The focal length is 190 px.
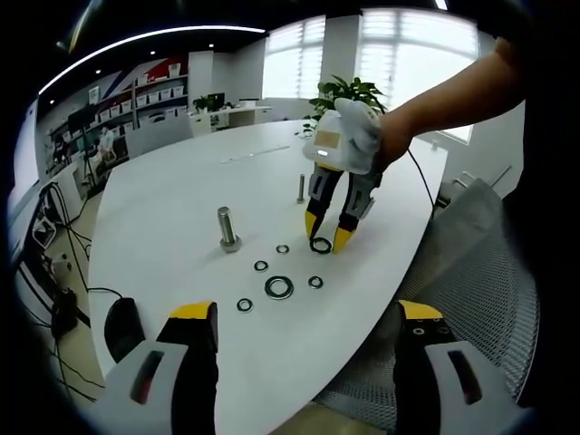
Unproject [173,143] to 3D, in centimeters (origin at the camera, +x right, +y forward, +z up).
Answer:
(-72.4, 85.5, 44.8)

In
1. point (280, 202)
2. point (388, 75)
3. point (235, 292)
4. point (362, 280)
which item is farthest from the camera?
point (388, 75)

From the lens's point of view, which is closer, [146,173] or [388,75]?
[146,173]

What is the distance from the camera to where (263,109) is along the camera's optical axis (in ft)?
10.31

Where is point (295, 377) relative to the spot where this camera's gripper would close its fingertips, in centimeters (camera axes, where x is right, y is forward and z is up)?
(-0.8, 2.9, -9.6)

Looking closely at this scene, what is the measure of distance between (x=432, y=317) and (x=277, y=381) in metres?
0.15

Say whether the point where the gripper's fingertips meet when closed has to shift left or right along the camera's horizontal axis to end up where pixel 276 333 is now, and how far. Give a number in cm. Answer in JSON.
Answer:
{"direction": "left", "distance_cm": 2.9}

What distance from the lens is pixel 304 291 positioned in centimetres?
23.2

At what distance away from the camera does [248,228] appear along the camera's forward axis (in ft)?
1.05

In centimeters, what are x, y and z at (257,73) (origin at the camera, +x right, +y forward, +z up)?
(-100.3, 346.8, 350.9)

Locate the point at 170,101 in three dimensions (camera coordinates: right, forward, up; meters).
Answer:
(-2.977, 3.011, 2.763)

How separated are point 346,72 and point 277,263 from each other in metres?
3.50

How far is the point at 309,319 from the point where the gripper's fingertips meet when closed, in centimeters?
10.1

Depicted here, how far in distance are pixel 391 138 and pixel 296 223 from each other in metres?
0.21

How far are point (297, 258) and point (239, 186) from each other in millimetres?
261

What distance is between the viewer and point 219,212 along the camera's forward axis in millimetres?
241

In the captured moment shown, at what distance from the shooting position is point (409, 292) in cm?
24.5

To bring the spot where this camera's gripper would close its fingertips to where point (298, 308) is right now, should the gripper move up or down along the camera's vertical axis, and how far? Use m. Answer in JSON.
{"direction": "down", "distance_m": 0.044}

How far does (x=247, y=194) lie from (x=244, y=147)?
0.41 metres

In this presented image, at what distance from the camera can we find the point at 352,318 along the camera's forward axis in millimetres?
203

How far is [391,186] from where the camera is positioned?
0.52m

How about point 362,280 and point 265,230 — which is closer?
point 362,280

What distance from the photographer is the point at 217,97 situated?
8.928ft

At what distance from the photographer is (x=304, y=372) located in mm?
150

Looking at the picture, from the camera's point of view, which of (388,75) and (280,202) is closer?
(280,202)

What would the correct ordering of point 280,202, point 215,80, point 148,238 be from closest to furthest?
point 148,238
point 280,202
point 215,80

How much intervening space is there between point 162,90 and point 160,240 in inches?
189.96
